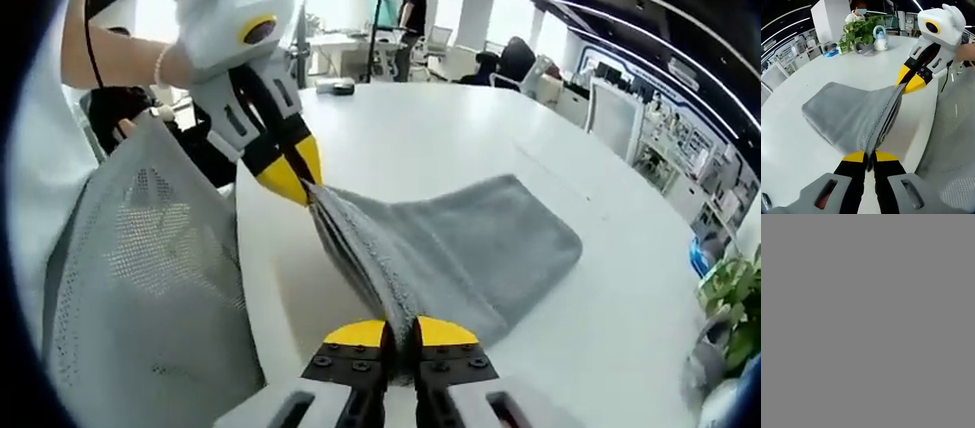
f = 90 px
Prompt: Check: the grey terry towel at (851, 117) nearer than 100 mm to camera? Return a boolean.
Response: False

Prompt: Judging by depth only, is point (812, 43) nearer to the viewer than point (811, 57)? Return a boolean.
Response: True

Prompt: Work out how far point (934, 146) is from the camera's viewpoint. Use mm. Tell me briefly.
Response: Maybe 171 mm.

